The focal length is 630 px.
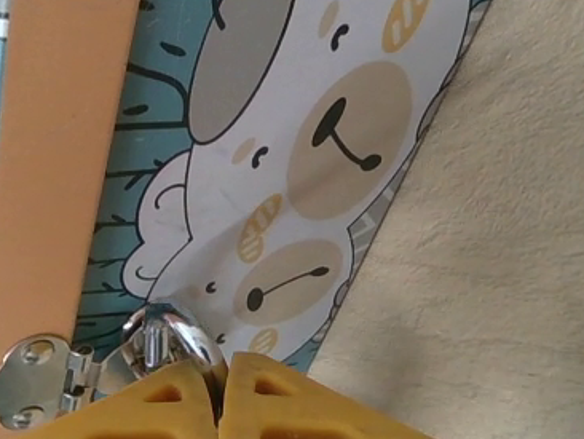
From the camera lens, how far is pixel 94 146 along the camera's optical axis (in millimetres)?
73

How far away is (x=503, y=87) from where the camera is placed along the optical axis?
0.321ft

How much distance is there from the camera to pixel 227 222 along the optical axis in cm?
9.7

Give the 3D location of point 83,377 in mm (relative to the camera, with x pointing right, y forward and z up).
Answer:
(-34, 101, -26)

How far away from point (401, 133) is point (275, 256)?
0.097 feet

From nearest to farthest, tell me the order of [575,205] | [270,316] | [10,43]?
1. [10,43]
2. [575,205]
3. [270,316]

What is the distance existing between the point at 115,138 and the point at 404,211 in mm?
59

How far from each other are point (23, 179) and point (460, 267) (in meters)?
0.07

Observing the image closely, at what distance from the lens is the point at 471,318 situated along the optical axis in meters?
0.11

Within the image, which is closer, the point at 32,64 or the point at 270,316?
the point at 32,64

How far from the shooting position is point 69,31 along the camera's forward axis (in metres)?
0.06

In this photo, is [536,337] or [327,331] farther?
[327,331]

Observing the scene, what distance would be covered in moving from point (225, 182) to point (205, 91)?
0.02 m

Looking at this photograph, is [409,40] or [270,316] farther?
[270,316]

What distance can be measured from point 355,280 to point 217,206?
0.04m

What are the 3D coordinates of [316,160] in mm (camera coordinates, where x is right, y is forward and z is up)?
(4, 99, 9)

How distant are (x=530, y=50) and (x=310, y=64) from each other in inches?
1.30

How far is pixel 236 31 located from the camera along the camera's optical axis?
76 mm

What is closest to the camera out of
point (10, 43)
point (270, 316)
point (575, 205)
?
point (10, 43)

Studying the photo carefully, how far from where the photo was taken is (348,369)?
13.4 centimetres

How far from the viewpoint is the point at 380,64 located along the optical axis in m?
0.09

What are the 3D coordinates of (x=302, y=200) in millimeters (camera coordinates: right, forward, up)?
(1, 103, 3)

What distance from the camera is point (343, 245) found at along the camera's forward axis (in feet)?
0.39
